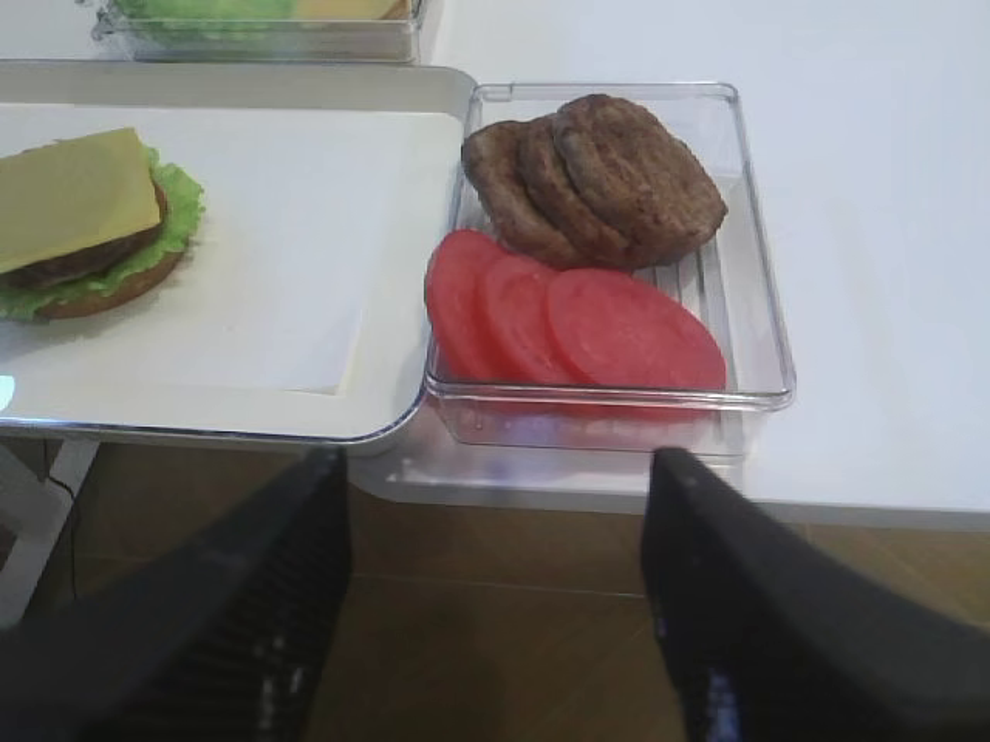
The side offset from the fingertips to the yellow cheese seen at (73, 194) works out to 19.3 centimetres left.
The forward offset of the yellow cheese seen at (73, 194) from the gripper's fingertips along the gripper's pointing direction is 24.7 centimetres.
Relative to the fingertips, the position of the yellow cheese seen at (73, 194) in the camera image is higher.
